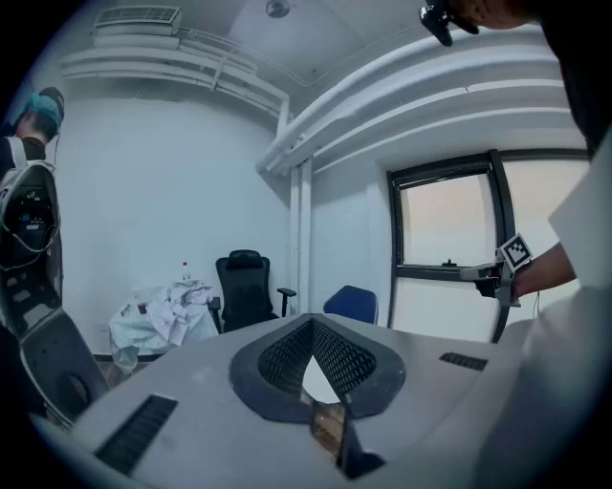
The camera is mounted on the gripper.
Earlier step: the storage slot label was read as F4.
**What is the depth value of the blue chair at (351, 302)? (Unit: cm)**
91.7 cm

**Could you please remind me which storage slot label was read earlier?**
F4

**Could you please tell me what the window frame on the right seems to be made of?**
Dark-coloured metal

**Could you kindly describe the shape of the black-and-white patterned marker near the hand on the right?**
The marker is square.

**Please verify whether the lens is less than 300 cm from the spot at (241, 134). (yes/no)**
yes

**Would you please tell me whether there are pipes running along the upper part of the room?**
Yes, there are several pipes running along the upper part of the room.

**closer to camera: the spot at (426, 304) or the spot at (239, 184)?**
the spot at (426, 304)

